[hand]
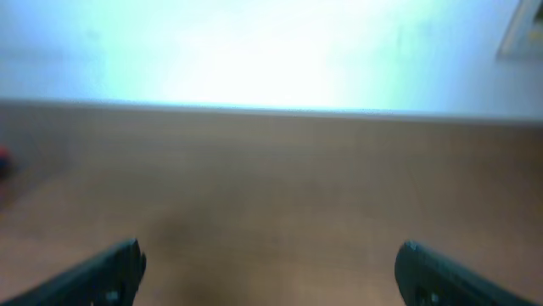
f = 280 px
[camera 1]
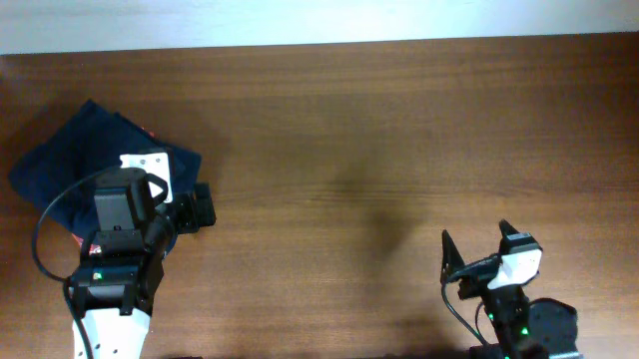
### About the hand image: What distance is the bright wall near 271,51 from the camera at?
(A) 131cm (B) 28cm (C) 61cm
C

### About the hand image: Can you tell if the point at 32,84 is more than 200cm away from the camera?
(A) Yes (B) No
B

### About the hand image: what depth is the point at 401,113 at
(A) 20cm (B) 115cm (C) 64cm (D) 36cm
C

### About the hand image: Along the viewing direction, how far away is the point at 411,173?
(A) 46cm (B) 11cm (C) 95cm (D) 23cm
A

